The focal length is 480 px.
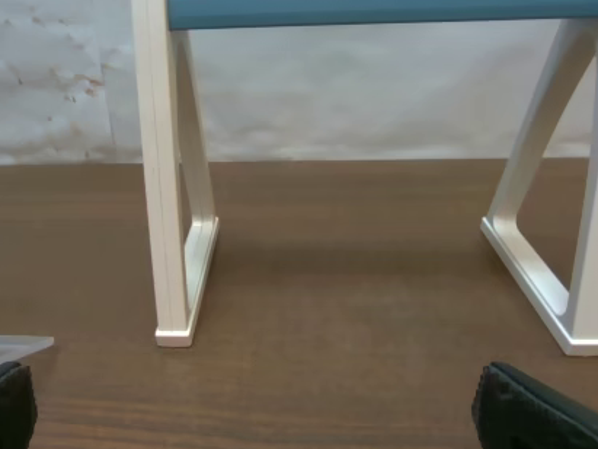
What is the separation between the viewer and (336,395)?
0.31 meters

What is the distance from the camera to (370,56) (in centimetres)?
57.2

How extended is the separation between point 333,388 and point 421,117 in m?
0.40

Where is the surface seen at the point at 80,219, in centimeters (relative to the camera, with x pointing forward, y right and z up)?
(49.6, -23.7, 0.6)

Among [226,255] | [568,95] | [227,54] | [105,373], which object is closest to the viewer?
[105,373]

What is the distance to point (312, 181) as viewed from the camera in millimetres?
579

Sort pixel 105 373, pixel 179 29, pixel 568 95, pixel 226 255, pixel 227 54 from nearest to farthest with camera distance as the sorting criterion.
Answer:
pixel 179 29 < pixel 105 373 < pixel 568 95 < pixel 226 255 < pixel 227 54

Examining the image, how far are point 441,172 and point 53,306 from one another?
45.6cm

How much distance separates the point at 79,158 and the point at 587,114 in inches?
25.65

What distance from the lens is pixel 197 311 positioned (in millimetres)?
360

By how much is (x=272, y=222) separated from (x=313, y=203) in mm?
59

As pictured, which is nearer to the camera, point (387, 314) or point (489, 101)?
point (387, 314)

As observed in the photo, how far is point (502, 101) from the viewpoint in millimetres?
603

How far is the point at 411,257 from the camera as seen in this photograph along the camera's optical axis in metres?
0.44

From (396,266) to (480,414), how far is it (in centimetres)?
33.5

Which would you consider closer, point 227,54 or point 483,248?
point 483,248

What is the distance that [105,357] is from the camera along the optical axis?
0.33 m

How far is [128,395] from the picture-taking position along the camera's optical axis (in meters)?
0.30

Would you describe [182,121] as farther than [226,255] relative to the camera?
No

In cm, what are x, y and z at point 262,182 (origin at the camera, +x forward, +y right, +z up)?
(57.5, -4.5, 5.0)

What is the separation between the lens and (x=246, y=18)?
0.28m

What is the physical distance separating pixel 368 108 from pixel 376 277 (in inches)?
10.47

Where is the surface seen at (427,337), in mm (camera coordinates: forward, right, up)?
(355, 91, -81)
